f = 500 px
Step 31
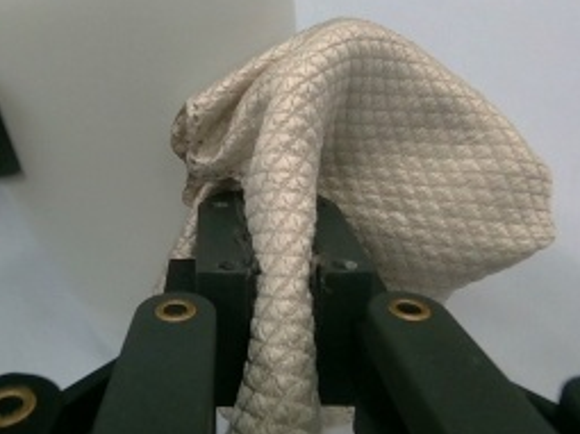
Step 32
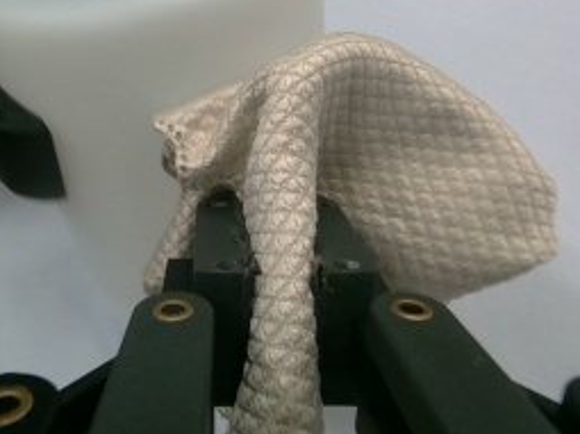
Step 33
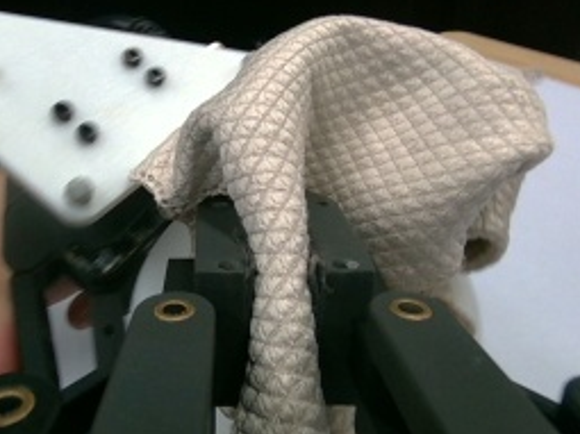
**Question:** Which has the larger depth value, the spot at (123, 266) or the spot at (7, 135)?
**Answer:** the spot at (123, 266)

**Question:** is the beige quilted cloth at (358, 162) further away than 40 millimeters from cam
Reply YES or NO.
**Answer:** YES

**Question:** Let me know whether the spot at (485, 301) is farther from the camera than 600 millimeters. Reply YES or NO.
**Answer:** NO

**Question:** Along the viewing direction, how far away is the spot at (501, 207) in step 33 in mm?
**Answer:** around 111 millimeters

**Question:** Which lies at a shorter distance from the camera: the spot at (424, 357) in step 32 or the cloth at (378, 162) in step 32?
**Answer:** the spot at (424, 357) in step 32

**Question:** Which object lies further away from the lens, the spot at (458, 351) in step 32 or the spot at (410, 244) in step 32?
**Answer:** the spot at (410, 244) in step 32

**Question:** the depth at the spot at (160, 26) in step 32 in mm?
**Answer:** around 106 millimeters

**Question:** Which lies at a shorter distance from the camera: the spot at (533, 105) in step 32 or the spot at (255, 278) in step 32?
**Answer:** the spot at (255, 278) in step 32

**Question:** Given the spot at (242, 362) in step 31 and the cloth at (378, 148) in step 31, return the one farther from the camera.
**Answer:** the cloth at (378, 148) in step 31

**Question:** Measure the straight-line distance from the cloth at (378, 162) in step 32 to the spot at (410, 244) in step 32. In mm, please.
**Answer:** around 19 millimeters

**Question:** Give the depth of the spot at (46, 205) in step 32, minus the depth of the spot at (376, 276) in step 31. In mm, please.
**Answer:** 158 millimeters

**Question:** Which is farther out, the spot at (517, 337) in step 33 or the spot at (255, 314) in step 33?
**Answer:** the spot at (517, 337) in step 33

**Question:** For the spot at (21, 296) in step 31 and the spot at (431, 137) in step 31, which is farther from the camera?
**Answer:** the spot at (21, 296) in step 31

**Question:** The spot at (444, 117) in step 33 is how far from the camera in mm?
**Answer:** around 101 millimeters

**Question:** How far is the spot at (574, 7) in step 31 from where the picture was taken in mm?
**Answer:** around 282 millimeters

